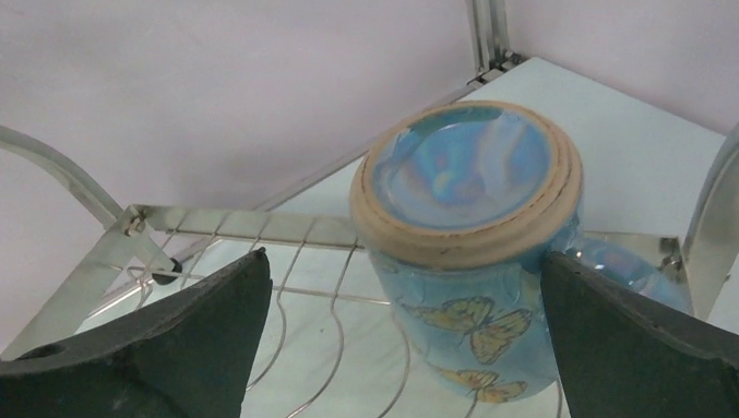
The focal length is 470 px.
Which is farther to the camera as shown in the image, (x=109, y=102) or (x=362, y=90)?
(x=362, y=90)

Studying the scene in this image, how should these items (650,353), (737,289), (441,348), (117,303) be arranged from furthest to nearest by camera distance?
(117,303) → (737,289) → (441,348) → (650,353)

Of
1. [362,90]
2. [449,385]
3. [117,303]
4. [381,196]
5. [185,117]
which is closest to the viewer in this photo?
[381,196]

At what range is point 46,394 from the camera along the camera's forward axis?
0.059m

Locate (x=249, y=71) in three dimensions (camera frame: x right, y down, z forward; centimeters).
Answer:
(-10.8, -12.5, 43.7)

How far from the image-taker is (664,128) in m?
0.371

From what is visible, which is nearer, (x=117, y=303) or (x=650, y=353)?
(x=650, y=353)

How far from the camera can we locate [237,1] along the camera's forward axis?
400 millimetres

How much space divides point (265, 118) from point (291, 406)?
0.299 meters

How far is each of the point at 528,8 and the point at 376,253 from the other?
42.0 cm

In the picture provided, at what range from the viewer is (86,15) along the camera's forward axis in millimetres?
358

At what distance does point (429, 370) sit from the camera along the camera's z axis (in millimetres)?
235

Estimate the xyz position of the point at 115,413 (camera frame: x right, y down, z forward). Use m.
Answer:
(-0.037, 0.030, 0.072)

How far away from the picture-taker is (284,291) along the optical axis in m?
0.301

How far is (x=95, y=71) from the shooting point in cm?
38.1

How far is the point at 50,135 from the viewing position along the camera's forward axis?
390 millimetres

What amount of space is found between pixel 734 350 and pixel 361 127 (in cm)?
48.0

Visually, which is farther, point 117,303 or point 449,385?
point 117,303

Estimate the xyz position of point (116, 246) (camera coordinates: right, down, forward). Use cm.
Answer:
(-18.3, 2.7, 35.7)

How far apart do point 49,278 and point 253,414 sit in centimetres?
30.7

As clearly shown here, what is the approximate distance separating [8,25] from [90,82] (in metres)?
0.058

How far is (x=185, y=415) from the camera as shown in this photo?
0.094m
